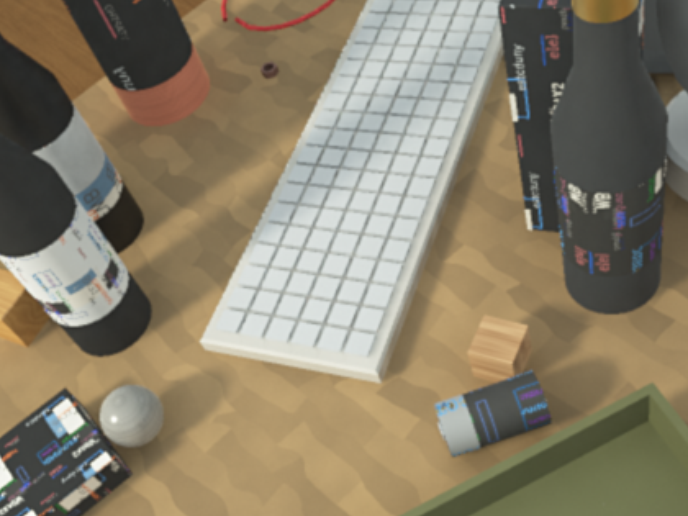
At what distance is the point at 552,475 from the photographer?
1.714 feet

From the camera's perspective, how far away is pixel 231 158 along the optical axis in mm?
755

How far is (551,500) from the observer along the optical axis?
51.4cm

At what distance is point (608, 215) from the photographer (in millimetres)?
508

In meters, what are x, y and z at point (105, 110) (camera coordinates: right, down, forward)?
(-0.207, -0.128, 0.831)

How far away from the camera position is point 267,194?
2.363 feet

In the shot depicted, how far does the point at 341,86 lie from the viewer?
2.458 ft

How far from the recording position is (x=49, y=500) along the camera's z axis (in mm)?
567

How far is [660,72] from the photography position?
67.7cm

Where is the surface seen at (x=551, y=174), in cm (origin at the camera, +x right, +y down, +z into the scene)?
(13.0, -5.2, 58.6)

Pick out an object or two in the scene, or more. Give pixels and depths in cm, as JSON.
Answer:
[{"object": "battery", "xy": [492, 413], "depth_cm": 52.5}, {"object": "bottle", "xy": [610, 144], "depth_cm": 47.1}, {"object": "keyboard", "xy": [372, 167], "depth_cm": 68.6}]
